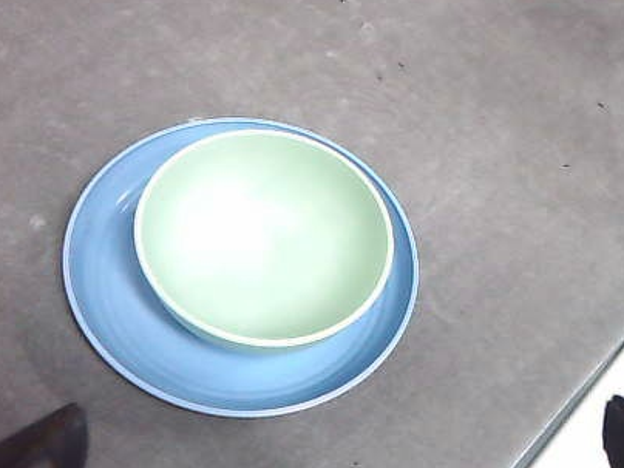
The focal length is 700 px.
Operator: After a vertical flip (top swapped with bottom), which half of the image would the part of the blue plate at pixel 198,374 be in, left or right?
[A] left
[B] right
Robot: [A]
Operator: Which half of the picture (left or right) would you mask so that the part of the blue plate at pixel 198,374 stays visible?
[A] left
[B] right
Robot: [B]
